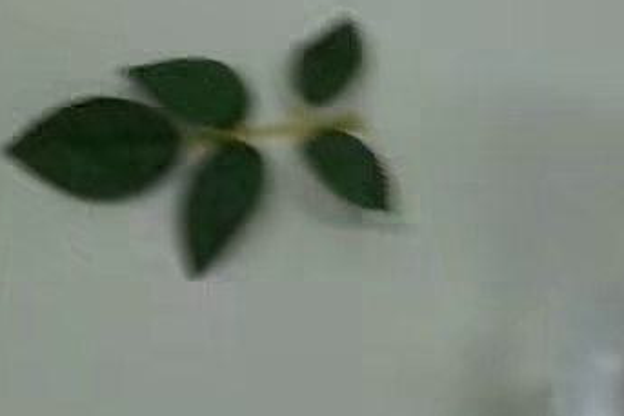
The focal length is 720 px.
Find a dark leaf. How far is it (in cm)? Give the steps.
Pixel: (106, 146)
Edge pixels: (10, 148), (179, 148)
Size in pixels = 179 - 10 = 169 px
Actual size: about 7.3 cm
Depth = focal length * actual size / size in pixels = 720 * 7.3 / 169 = 31.1 cm
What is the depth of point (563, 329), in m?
0.285
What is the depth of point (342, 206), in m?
0.297
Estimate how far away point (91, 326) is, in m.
0.292
